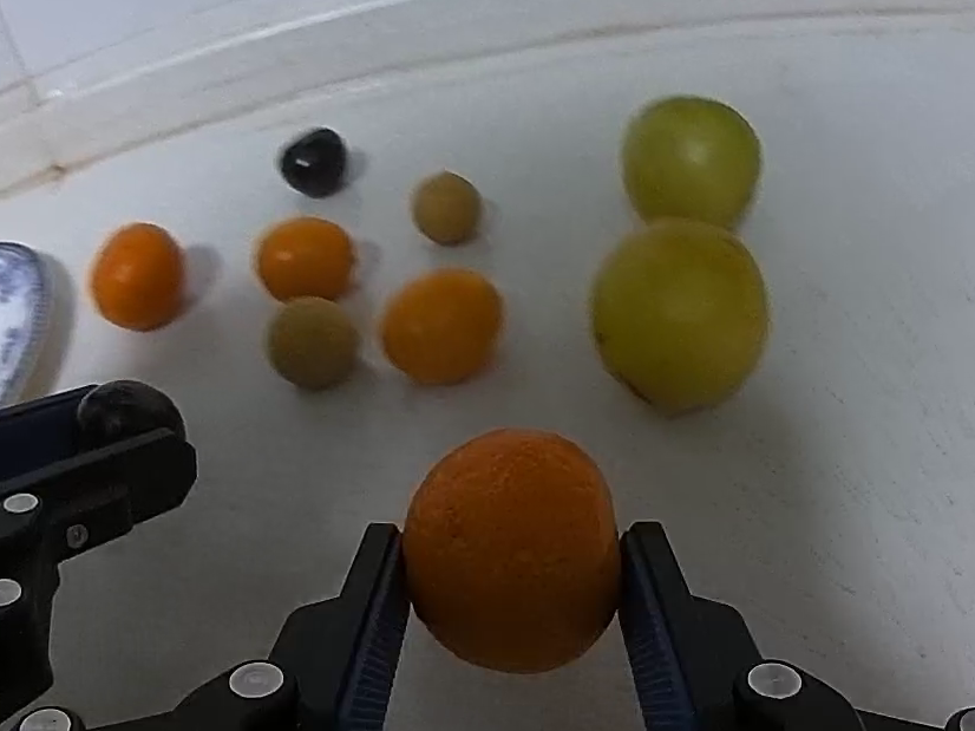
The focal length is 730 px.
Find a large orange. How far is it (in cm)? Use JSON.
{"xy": [511, 539], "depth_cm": 10.1}
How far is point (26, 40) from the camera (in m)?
0.33
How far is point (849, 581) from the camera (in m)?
0.16
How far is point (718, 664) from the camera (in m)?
0.08
